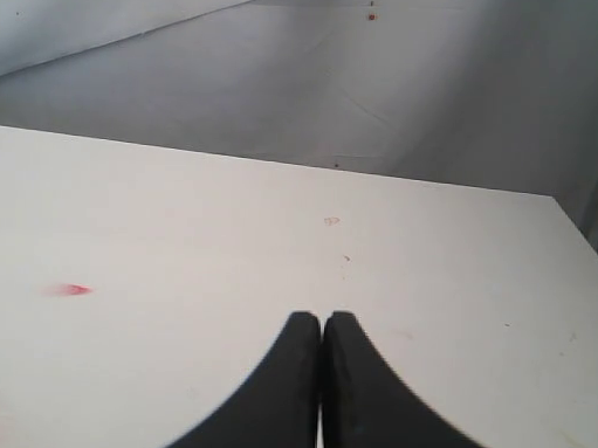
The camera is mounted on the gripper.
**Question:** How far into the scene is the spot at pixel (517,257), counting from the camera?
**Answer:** It's about 57.1 centimetres away.

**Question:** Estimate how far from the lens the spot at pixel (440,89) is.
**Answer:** Roughly 95.1 centimetres.

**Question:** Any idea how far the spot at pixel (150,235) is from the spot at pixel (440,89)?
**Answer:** That's roughly 60.9 centimetres.

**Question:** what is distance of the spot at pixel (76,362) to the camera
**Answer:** The camera is 38.3 centimetres from the spot at pixel (76,362).

